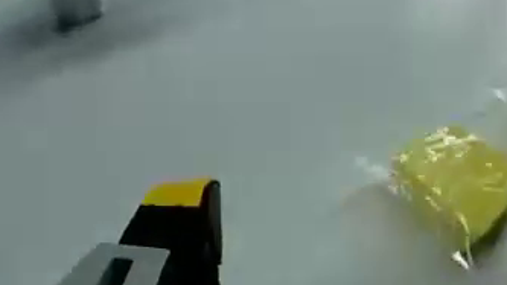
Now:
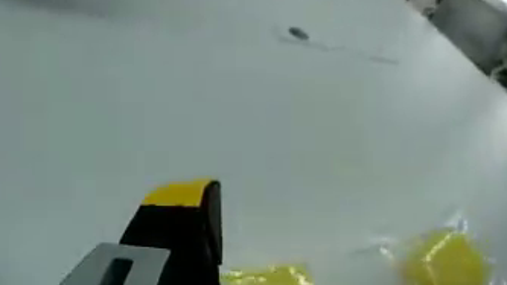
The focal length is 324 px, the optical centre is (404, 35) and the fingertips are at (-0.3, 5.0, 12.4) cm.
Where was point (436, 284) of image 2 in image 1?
out of view
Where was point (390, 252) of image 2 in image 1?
out of view
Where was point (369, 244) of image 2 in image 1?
[483, 103]
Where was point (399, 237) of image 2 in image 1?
out of view
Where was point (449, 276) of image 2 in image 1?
out of view
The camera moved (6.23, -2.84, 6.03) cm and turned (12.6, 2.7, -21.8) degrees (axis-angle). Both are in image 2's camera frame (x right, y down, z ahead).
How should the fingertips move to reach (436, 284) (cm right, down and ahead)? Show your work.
Same point in image 1: out of view, so can't triangulate
Depth by eye ≈ 22.6 cm
Right of the camera ≈ 2.8 cm
Down from the camera ≈ 22.2 cm
From the fingertips = (right, down, depth) - fingertips = (2.8, 22.2, 22.6) - (-0.3, 5.0, 12.4) = (3.1, 17.2, 10.2) cm
Would the fingertips close on that exact spot? no
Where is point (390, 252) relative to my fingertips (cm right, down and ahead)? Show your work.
Same point in image 1: out of view, so can't triangulate
Depth by eye ≈ 27.1 cm
Right of the camera ≈ -1.4 cm
Down from the camera ≈ 21.6 cm
From the fingertips = (right, down, depth) - fingertips = (-1.4, 21.6, 27.1) - (-0.3, 5.0, 12.4) = (-1.1, 16.6, 14.7) cm
Would the fingertips close on that exact spot? no
